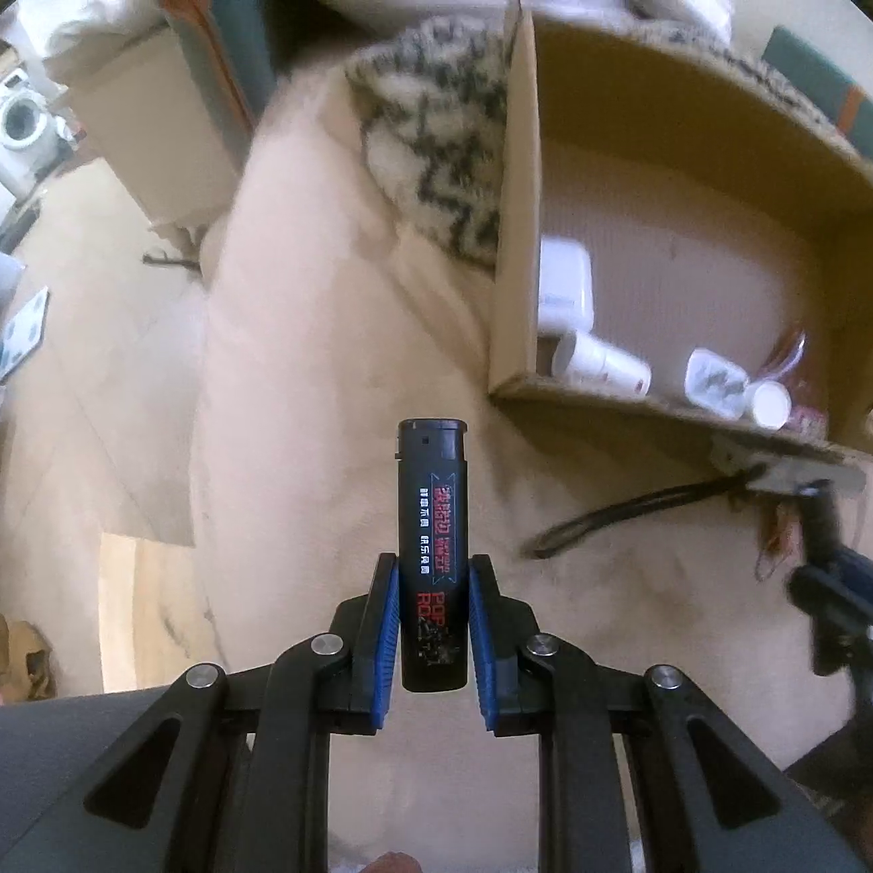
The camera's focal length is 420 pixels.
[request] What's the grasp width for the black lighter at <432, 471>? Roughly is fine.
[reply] 2 centimetres
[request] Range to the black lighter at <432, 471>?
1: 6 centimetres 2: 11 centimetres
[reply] 2
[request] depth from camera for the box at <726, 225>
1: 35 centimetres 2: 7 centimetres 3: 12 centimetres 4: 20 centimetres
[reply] 4
